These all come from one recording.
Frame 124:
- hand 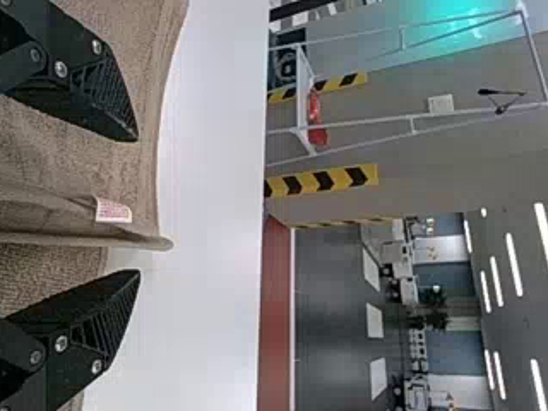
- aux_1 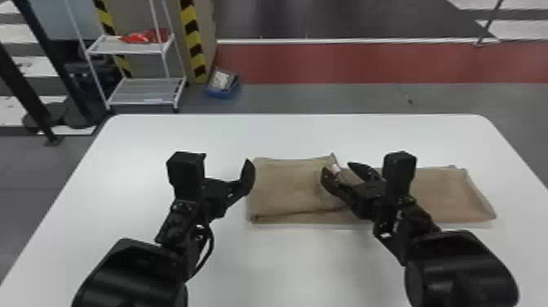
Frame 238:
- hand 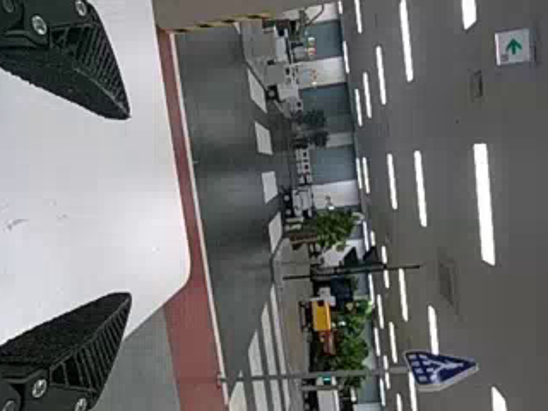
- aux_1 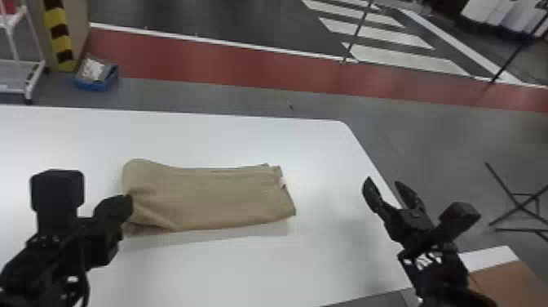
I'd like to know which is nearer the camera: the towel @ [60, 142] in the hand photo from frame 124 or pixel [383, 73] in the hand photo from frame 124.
The towel @ [60, 142] in the hand photo from frame 124, it seems.
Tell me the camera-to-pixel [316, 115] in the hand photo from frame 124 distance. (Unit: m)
Depth: 2.04 m.
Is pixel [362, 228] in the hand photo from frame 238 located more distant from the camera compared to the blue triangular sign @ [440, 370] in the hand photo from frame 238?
yes
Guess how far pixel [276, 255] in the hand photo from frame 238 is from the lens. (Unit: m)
Roughly 6.91 m from the viewpoint.
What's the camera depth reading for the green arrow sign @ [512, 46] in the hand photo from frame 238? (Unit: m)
2.68 m, roughly.
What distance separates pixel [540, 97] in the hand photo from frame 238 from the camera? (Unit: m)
It's roughly 2.72 m from the lens.
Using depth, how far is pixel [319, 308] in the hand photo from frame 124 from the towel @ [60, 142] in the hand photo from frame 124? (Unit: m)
Roughly 3.71 m.
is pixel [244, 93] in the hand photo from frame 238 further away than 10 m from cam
no
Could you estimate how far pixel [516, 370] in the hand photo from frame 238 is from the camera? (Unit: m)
Estimated at 3.63 m.
